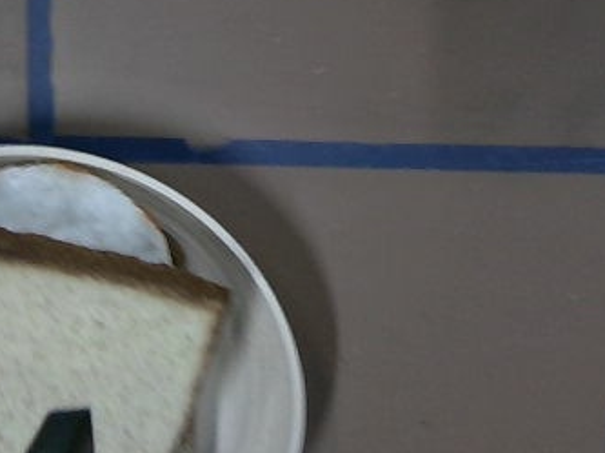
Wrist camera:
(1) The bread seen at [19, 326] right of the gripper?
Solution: No.
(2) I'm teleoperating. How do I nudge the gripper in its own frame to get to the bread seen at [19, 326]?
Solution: 10.1 cm to the left, 2.6 cm down and 12.2 cm forward.
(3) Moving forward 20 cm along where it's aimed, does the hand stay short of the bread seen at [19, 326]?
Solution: No.
